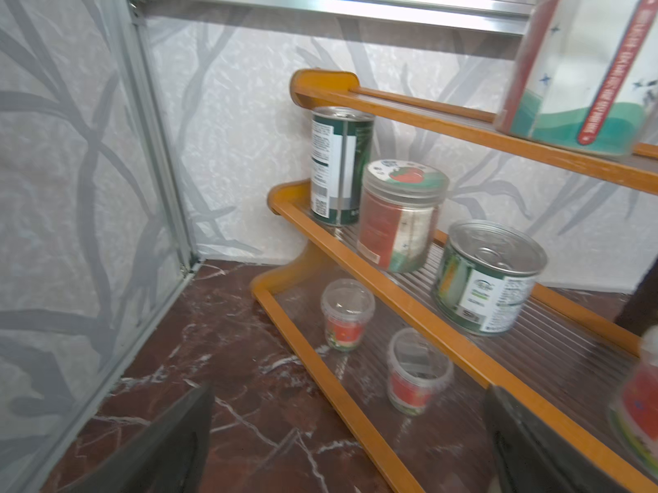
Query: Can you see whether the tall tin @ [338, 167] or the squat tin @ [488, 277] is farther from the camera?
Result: The tall tin.
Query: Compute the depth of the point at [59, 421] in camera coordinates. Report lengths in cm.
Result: 35.3 centimeters.
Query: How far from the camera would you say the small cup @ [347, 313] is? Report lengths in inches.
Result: 13.4 inches.
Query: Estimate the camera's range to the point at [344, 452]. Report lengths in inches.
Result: 11.4 inches.
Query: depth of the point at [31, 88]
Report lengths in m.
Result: 0.299 meters.
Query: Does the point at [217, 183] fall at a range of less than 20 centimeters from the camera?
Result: No.
